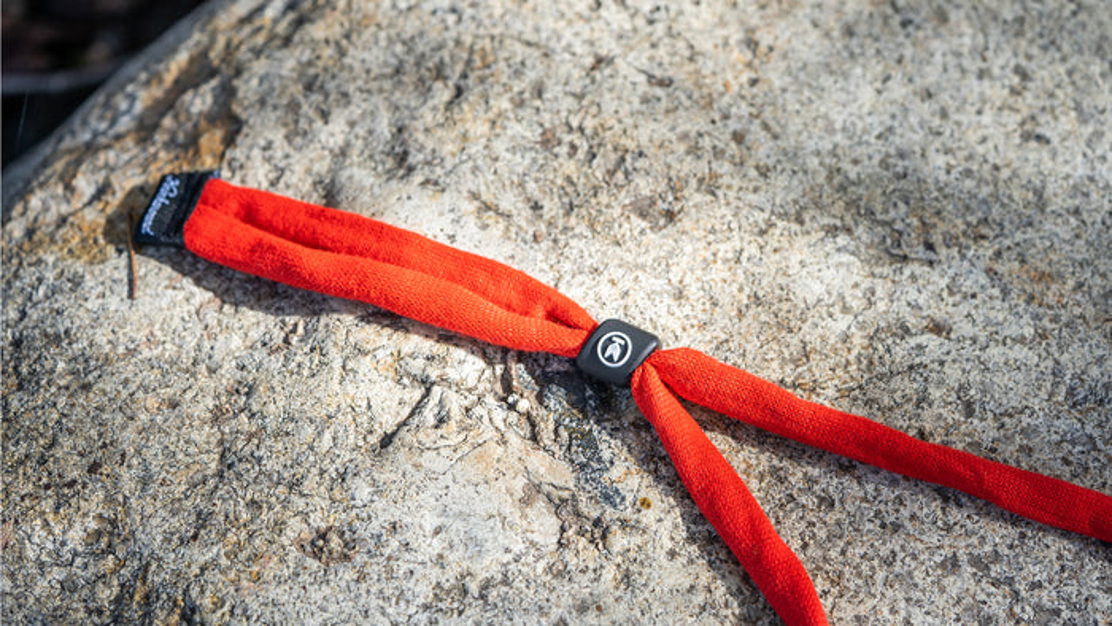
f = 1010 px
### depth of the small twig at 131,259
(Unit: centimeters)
That's 27.8 centimeters.

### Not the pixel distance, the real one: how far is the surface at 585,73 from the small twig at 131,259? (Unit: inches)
Around 5.5 inches, point to point.

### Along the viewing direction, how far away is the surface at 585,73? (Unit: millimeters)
Looks like 294 millimeters.

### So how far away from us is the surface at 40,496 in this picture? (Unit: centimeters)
I'd estimate 24.8 centimeters.

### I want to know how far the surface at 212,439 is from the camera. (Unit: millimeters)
249 millimeters.

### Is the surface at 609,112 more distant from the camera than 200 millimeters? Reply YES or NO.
YES

